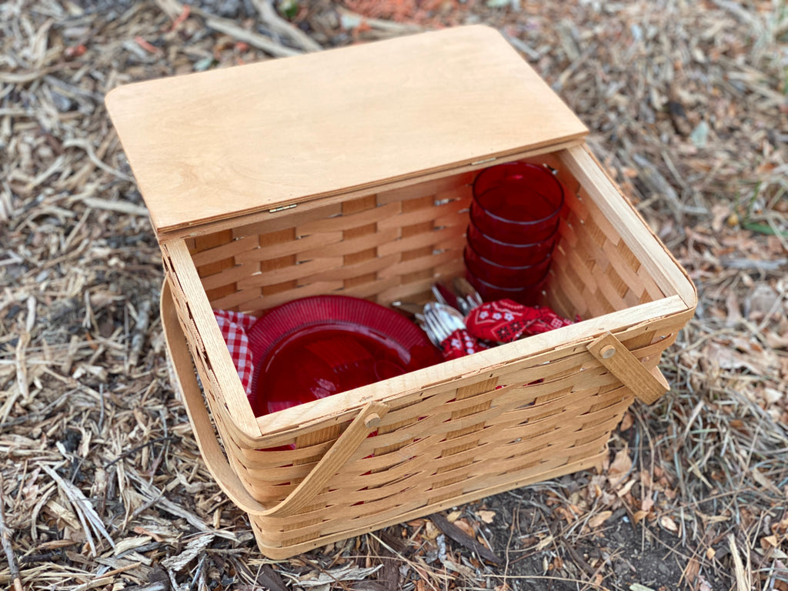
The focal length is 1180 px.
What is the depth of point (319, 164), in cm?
105.7
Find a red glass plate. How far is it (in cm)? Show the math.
Position in the image: (330, 349)
Opposite edges: (255, 363), (423, 333)
Apparent span = √((423 - 255)² + (363 - 333)²) = 171 px
Actual span ≈ 17.0 cm
Depth = focal length · actual span / apparent span = 1180 · 17.0 / 171 = 117.3 cm
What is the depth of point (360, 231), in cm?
118.9
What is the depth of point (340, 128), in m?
1.089
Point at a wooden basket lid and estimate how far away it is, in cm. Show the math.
Position in the image: (331, 125)
Opposite edges: (126, 152), (548, 89)
Apparent span = √((548 - 126)² + (152 - 89)²) = 427 px
Actual span ≈ 39.5 cm
Depth = focal length · actual span / apparent span = 1180 · 39.5 / 427 = 109.2 cm
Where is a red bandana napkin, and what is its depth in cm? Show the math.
Position in the image: (512, 321)
Opposite edges: (465, 322), (571, 321)
Apparent span = √((571 - 465)² + (322 - 321)²) = 106 px
Actual span ≈ 10.4 cm
Depth = focal length · actual span / apparent span = 1180 · 10.4 / 106 = 115.8 cm
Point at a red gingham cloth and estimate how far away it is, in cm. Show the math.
Position in the image: (238, 342)
Opposite edges: (230, 312), (251, 394)
Apparent span = √((251 - 230)² + (394 - 312)²) = 85 px
Actual span ≈ 8.2 cm
Depth = focal length · actual span / apparent span = 1180 · 8.2 / 85 = 113.8 cm
